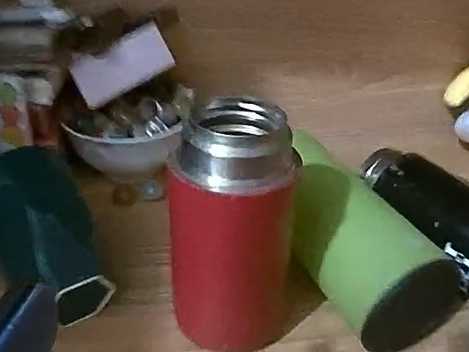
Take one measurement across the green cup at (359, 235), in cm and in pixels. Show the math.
Actual size ≈ 6.1 cm
Edges: (309, 277), (392, 208)
Size in the image = √((392 − 309)² + (277 − 208)²) = 108 px
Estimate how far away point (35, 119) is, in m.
0.325
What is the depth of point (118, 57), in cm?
36.1
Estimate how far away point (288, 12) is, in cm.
45.9
